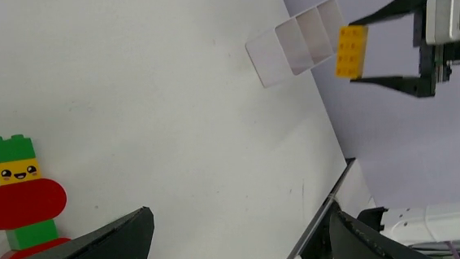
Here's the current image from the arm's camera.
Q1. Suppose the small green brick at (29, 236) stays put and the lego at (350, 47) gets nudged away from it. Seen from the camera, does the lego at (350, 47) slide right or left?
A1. right

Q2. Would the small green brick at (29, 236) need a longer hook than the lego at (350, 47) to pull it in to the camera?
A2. no

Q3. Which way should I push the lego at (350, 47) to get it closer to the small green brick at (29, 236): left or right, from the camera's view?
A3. left

